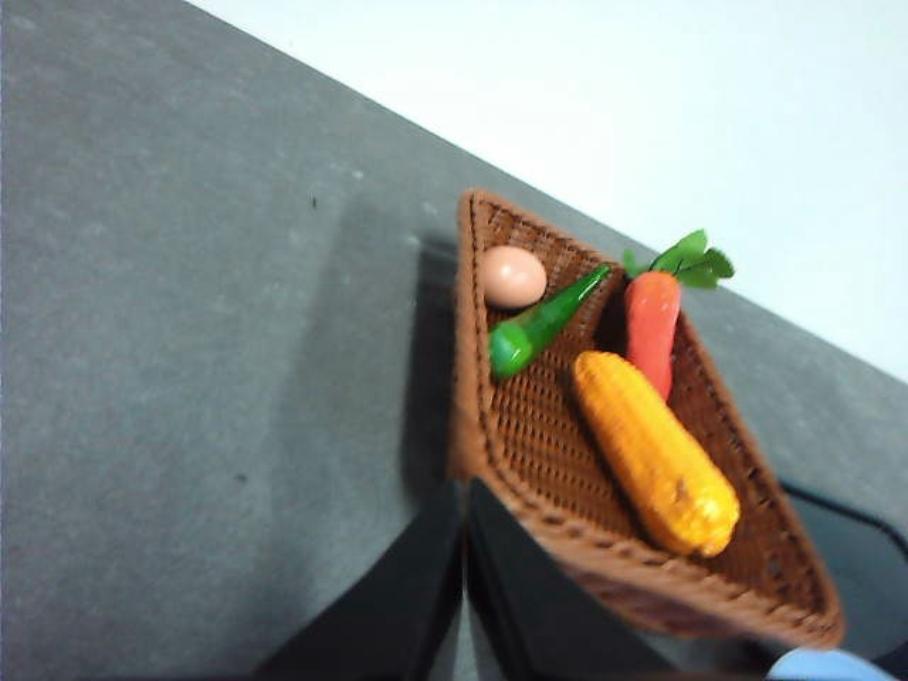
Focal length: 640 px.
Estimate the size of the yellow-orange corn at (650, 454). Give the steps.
Real span ≈ 13.6 cm
Opposite edges: (579, 356), (720, 550)
Span in the image = sqrt((720 - 579)^2 + (550 - 356)^2) = 240 px
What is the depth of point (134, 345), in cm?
28.1
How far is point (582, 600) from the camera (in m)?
0.079
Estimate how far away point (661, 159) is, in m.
0.766
